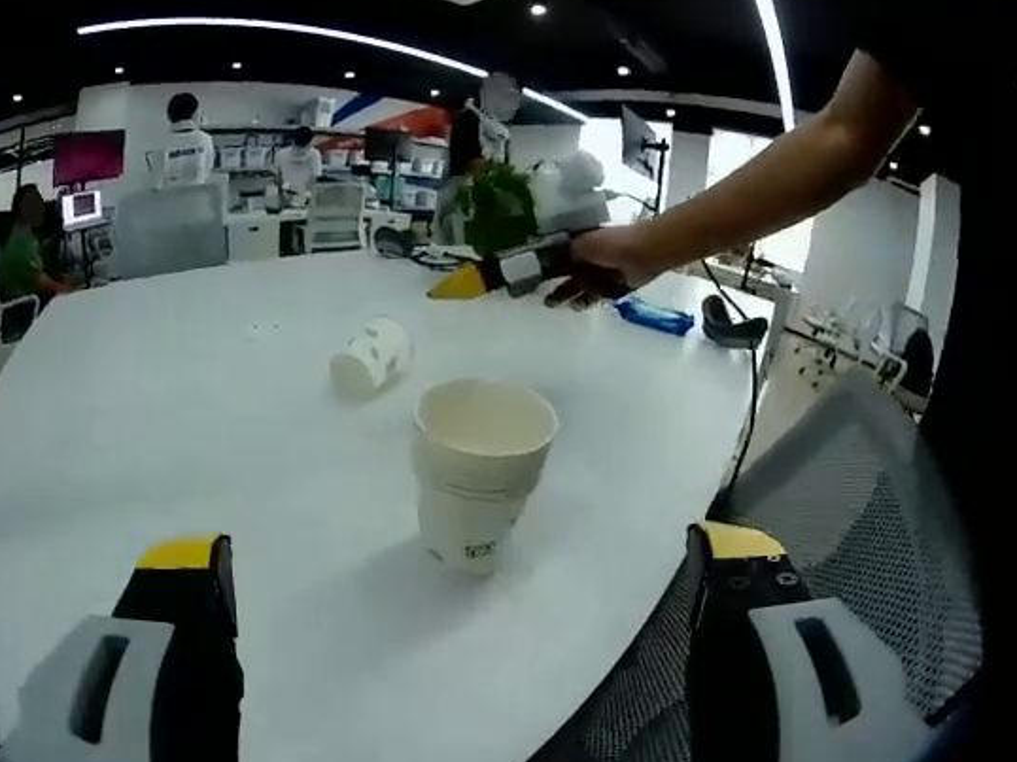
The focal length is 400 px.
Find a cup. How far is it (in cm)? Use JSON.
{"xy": [482, 433], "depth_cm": 22.7}
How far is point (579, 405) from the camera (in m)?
0.44
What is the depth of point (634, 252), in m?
0.33
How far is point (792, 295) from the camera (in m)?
2.29
